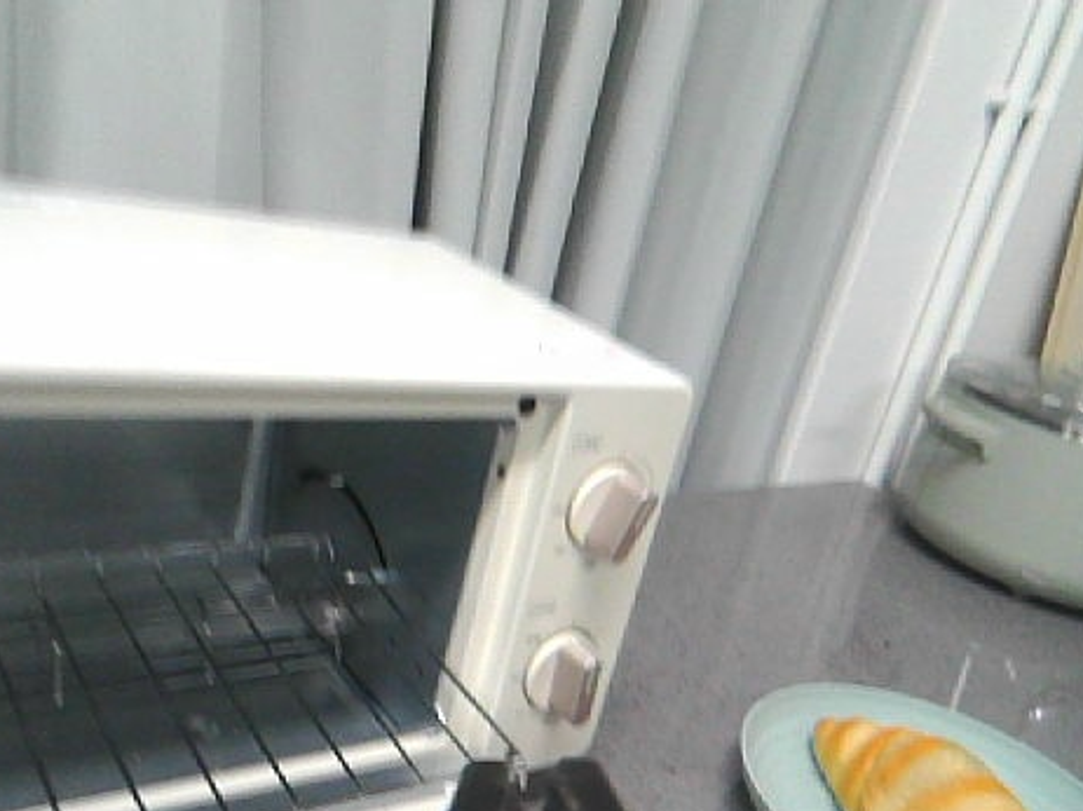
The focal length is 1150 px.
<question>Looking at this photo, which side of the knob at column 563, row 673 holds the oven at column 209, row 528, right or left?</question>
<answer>left</answer>
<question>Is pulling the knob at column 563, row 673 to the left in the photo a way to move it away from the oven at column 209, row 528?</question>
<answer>no</answer>
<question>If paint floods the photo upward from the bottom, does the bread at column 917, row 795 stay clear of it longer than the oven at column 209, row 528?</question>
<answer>no</answer>
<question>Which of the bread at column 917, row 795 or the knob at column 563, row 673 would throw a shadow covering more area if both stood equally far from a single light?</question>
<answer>the bread</answer>
